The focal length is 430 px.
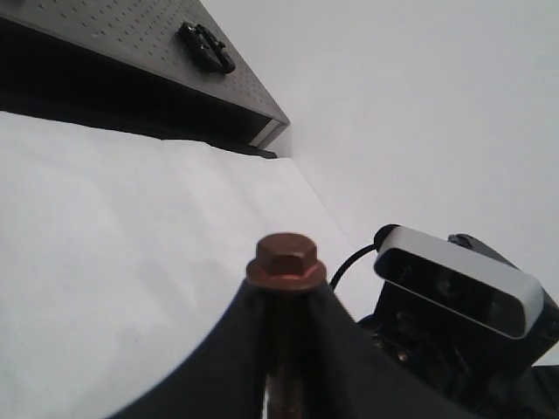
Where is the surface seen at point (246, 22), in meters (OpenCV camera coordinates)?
(-0.073, -0.367, 0.942)

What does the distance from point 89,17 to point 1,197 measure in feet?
0.877

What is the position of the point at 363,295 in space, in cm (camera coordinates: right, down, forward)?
(14.0, 17.5, 72.3)

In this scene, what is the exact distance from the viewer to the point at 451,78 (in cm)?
72.7

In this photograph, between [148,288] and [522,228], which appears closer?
[148,288]

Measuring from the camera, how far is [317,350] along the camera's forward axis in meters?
0.085

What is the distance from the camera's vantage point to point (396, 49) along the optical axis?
773 millimetres

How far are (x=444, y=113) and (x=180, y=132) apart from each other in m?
0.438

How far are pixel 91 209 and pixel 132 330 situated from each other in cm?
11.6

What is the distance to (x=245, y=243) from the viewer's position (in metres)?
0.547

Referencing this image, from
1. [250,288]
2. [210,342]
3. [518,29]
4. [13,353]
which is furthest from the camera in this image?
[518,29]

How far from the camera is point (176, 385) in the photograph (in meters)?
0.068

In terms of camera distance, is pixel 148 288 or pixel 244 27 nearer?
pixel 148 288

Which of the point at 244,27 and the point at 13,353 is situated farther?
the point at 244,27

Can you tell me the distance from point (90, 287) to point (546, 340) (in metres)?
0.294

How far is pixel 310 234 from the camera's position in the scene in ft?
2.362

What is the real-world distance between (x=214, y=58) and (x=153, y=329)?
0.468m

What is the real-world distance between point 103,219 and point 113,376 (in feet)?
0.468

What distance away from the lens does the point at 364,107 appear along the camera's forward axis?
0.807m

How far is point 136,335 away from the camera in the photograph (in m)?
0.332

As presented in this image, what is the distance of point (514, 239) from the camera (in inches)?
26.82

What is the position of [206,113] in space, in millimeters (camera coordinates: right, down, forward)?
(-114, -121, 669)

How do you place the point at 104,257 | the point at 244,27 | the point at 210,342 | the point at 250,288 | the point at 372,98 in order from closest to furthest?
the point at 210,342 < the point at 250,288 < the point at 104,257 < the point at 372,98 < the point at 244,27
